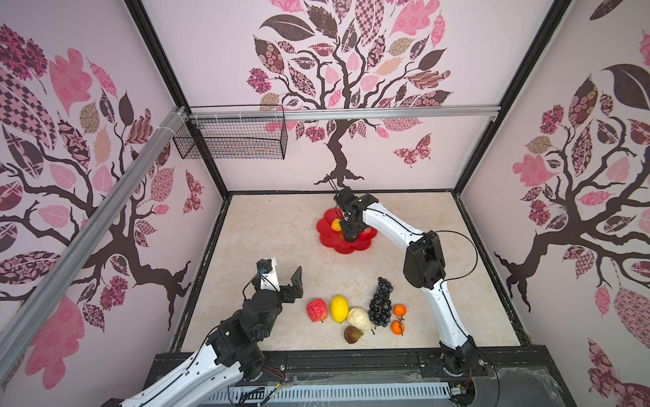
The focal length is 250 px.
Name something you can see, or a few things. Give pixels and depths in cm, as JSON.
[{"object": "brown green fig", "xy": [352, 334], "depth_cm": 77.3}, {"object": "black grape bunch", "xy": [380, 307], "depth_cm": 84.1}, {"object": "white slotted cable duct", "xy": [439, 393], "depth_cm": 71.2}, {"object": "black wire mesh basket", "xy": [228, 131], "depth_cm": 95.2}, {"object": "red pomegranate fruit", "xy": [317, 310], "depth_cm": 80.7}]
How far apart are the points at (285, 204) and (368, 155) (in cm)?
46.0
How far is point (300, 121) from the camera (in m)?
1.001
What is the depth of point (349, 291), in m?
0.910
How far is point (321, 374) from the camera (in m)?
0.741
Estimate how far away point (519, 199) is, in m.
0.879
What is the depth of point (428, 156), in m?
1.161
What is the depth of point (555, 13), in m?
0.710
